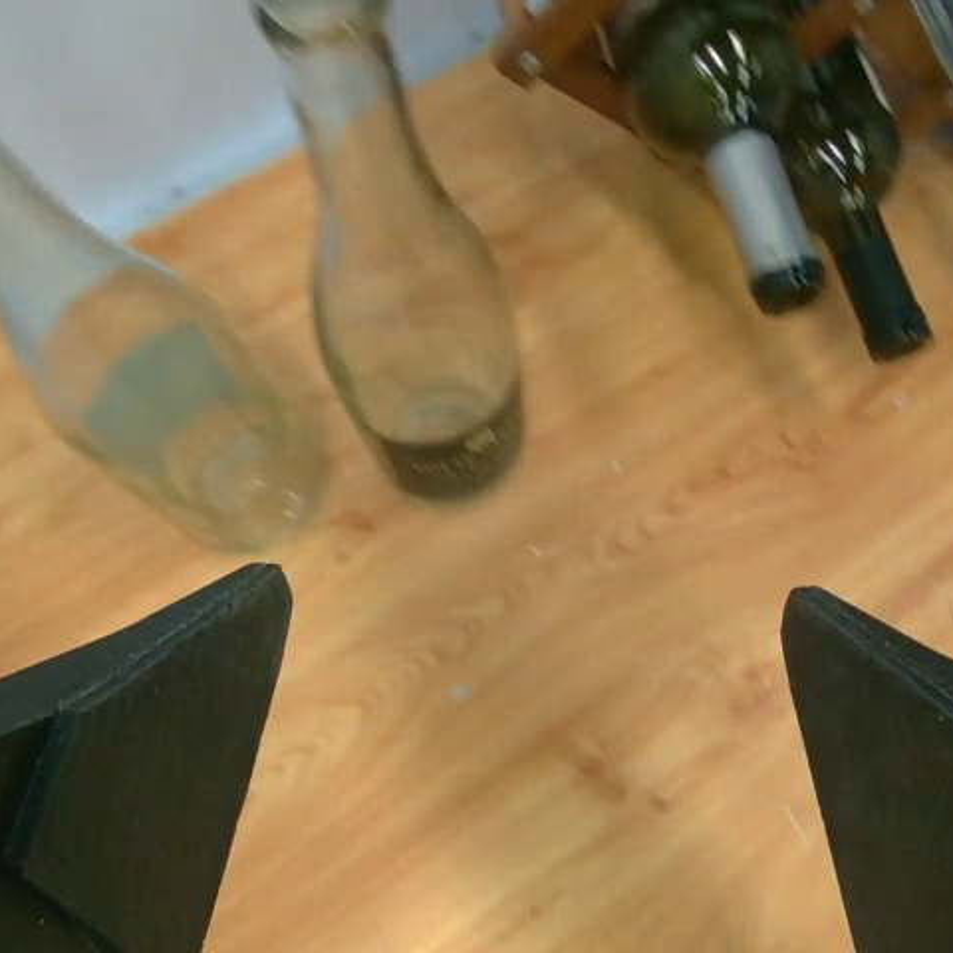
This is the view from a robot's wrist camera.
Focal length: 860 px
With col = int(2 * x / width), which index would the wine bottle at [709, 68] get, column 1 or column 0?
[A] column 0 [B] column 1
[B]

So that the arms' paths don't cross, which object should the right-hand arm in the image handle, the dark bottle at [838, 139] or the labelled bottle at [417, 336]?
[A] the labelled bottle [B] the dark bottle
[B]

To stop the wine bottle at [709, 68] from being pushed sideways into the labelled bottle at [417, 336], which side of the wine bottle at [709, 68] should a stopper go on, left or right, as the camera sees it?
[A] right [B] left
[B]

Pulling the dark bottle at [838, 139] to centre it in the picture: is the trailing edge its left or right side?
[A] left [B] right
[B]

